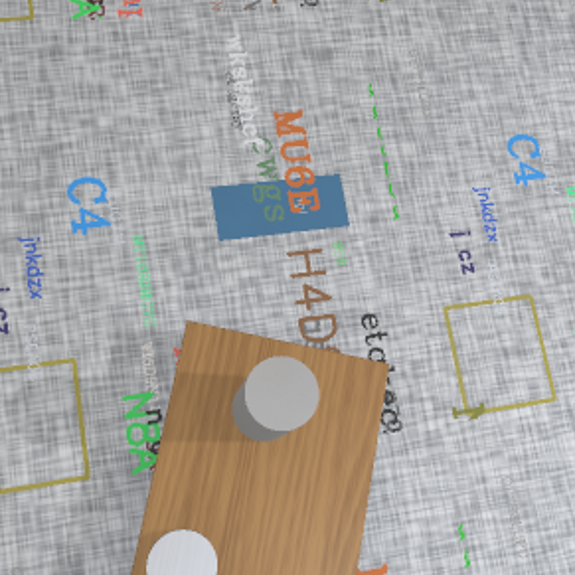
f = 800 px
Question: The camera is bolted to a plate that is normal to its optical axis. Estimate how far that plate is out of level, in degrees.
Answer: 17

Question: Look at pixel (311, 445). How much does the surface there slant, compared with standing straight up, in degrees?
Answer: 90

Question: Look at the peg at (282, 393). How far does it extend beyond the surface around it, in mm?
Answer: 59

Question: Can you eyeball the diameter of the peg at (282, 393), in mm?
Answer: 31

